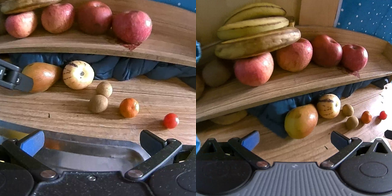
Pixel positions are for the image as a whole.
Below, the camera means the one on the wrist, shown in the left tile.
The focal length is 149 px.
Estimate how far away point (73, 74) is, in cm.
22.6
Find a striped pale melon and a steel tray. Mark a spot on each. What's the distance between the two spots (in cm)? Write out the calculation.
Striped pale melon: at (78, 75), depth ≈ 23.0 cm
Steel tray: at (100, 149), depth ≈ 17.5 cm
Offset in the image plane ≈ 10.3 cm
Depth offset = 23.0 − 17.5 = 5.5 cm
Straight-line distance = √(offset in the image plane² + depth offset²) = √(10.3² + 5.5²) = 11.7 cm
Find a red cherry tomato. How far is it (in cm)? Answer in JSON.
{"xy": [170, 120], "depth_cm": 19.4}
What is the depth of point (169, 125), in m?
0.196
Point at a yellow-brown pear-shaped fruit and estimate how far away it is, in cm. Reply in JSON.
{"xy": [41, 76], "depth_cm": 22.0}
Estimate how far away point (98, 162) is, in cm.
17.1
